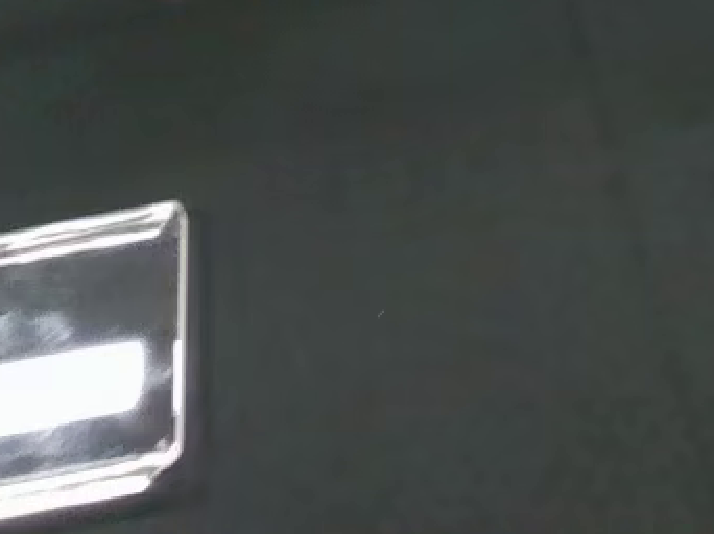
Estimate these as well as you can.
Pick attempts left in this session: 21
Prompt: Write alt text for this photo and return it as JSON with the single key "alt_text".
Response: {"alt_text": "A glossy, rounded-corner box-like object with bright reflections, cut off by the left edge of the photo, on a plain dark grey surface."}

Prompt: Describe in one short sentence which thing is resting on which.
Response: A shiny, box-like object with rounded corners is resting on a dark surface.

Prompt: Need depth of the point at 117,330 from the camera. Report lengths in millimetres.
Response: It's about 394 millimeters away.

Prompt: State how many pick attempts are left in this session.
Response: 21 pick attempts

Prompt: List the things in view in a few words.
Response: shiny clear or silvery box-like object, dark surface, tiny pale speck

